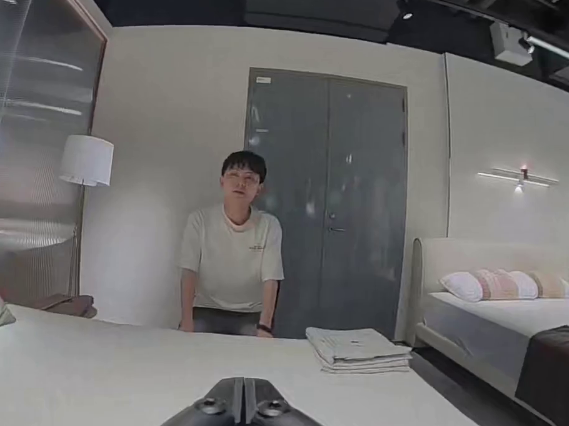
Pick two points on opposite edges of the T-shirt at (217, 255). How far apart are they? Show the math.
Actual size ~ 43.6 cm
Opposite edges: (180, 251), (281, 264)
Apparent size = sqrt((281 - 180)**2 + (264 - 251)**2) = 102 px
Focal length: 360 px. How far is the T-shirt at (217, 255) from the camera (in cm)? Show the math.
Distance = focal length * actual size / apparent size = 360 * 43.6 / 102 = 153.9 cm
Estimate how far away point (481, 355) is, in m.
1.761
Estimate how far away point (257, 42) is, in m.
2.884
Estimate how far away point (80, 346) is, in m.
1.011
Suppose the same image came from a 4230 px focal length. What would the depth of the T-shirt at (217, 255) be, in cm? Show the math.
Distance = focal length * actual size / apparent size = 4230 * 43.6 / 102 = 1808.1 cm
